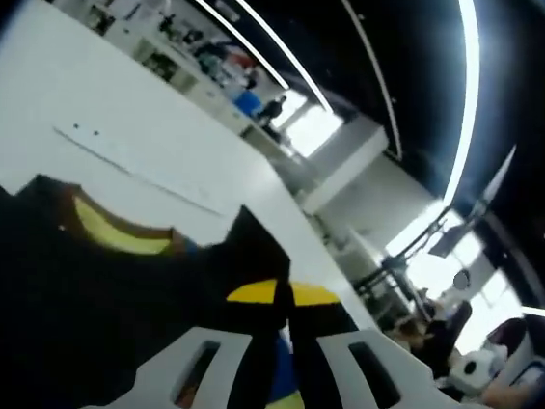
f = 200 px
- the point at (280, 185) or the point at (411, 217) in front: point at (280, 185)
- more distant of the point at (349, 198) / the point at (247, 113): point at (349, 198)
- closer to camera (the point at (266, 149) vs the point at (341, 205)): point at (266, 149)
- the point at (412, 88) camera depth (metres): 2.18
- direct distance the point at (341, 205)–the point at (349, 198) (metres): 0.26
- spatial distance the point at (412, 88) to the point at (247, 113) (metres): 2.49
